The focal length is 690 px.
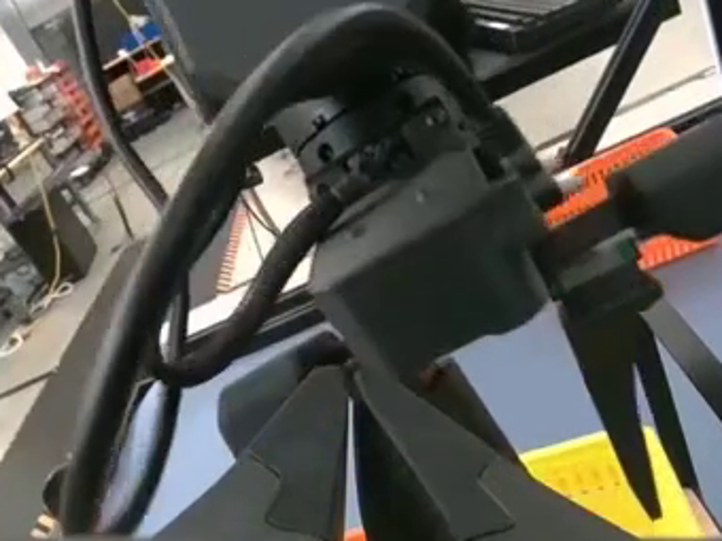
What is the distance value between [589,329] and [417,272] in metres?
0.07

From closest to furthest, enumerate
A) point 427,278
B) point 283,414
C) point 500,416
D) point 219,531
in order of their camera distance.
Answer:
point 219,531, point 283,414, point 427,278, point 500,416

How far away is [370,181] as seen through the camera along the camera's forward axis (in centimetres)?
18.1

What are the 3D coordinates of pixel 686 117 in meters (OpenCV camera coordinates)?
(0.318, -0.150, 0.713)

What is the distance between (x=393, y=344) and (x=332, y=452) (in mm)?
93

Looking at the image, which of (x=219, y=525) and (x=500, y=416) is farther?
(x=500, y=416)

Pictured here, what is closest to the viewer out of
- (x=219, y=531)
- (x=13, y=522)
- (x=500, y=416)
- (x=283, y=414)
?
(x=219, y=531)

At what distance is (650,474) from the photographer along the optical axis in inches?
9.01

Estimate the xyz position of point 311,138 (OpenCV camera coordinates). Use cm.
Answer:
(-1.4, -3.5, 18.3)

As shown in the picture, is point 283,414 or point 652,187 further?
point 652,187

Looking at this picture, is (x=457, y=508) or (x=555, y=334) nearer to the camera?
(x=457, y=508)

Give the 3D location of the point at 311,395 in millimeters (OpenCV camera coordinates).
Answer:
(-7, 17, 91)

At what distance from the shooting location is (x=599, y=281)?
0.662ft

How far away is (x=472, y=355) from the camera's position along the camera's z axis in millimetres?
582

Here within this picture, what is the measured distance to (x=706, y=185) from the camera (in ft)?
0.65

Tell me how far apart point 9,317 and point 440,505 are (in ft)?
13.44

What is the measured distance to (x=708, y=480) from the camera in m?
0.40

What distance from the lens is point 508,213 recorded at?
0.521ft

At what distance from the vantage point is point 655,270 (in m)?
0.57

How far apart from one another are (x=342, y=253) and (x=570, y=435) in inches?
13.63

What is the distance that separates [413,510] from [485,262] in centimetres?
9.4

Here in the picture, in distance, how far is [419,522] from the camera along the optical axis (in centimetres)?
7.1

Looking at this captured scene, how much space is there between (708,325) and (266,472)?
49.5cm
